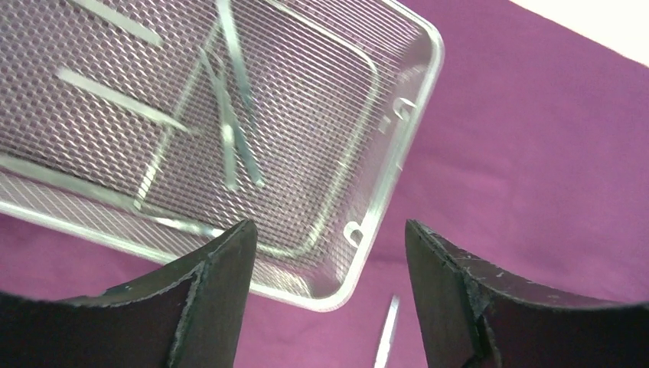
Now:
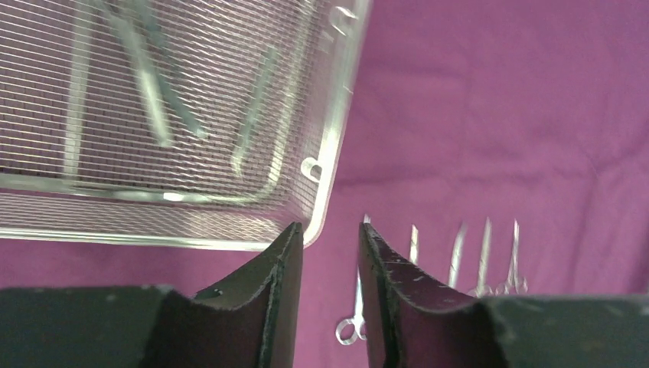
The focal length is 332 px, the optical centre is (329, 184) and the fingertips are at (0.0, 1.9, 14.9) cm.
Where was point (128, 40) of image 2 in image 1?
[221, 96]
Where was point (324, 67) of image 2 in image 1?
[378, 144]
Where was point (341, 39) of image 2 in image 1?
[400, 123]
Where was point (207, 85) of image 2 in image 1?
[275, 144]
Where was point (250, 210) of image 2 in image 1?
[284, 264]
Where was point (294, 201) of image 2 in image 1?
[328, 263]
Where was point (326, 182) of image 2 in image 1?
[364, 249]
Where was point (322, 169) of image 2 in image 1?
[363, 235]
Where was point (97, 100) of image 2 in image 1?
[183, 139]
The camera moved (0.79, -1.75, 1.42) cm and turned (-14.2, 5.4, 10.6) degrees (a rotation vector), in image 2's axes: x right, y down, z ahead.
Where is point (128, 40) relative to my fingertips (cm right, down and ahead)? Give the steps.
Same point in image 1: (221, 96)
Lens distortion: small, but the shift is too small to rely on once the turn is undone
Depth by eye ≈ 23.9 cm
Right of the camera ≈ -14.7 cm
Down from the camera ≈ -10.5 cm
Offset = (right, down, depth) - fingertips = (-14.7, -10.5, 23.9) - (0.0, 1.9, 14.9) = (-14.7, -12.4, 9.0) cm
Between the fingers? no
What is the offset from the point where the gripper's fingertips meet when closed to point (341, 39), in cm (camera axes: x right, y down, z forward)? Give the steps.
Same point in image 1: (400, 123)
Lens distortion: small
Without the rotation = (400, 123) rotated by (14.2, -5.4, -10.6) degrees = (351, 24)
Shift in y = 24 - 39 = -15 px
Pixels from centre = 24 - 184 = -160 px
Depth = (focal length * move down - pixels from centre * move ahead) / shift = (332 * (-1.75) - (-160) * 1.42) / (-15) = (-581 - (-227.2)) / (-15) = -353.8 / (-15) = 23.6 cm
Right of the camera = (x - centre x) * depth / focal length = (341 - 329) * 23.6 / 332 = 0.9 cm
Down from the camera = (y - centre y) * depth / focal length = (39 - 184) * 23.6 / 332 = -10.3 cm
Offset = (right, down, depth) - fingertips = (0.9, -10.3, 23.6) - (0.0, 1.9, 14.9) = (0.9, -12.2, 8.7) cm
Between the fingers? no
